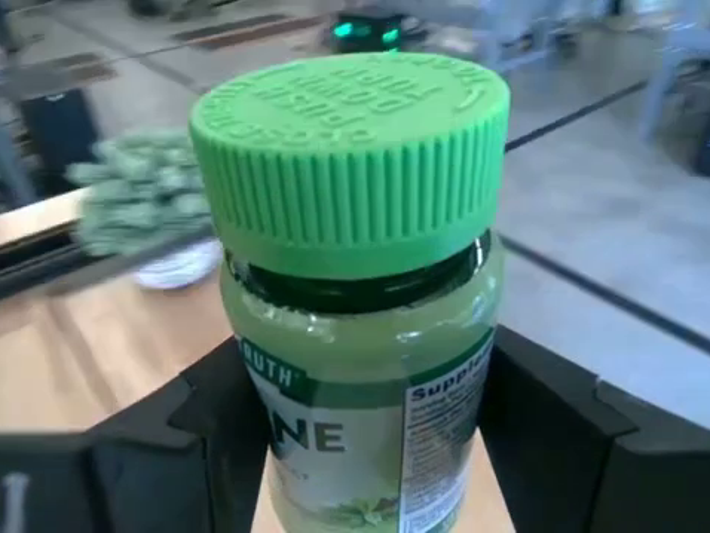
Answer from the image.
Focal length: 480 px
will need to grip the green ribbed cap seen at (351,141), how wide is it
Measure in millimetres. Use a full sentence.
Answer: The physical width of the green ribbed cap seen at (351,141) comes out to 38 mm.
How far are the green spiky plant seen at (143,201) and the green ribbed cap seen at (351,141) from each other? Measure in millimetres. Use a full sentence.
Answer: The green spiky plant seen at (143,201) and the green ribbed cap seen at (351,141) are 381 mm apart.
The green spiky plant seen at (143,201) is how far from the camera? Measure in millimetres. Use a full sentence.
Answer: From the viewpoint of this photo, the green spiky plant seen at (143,201) is 399 mm away.
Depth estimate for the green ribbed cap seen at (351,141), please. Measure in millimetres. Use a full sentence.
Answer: Along the camera's viewing axis, the green ribbed cap seen at (351,141) is 53 mm out.
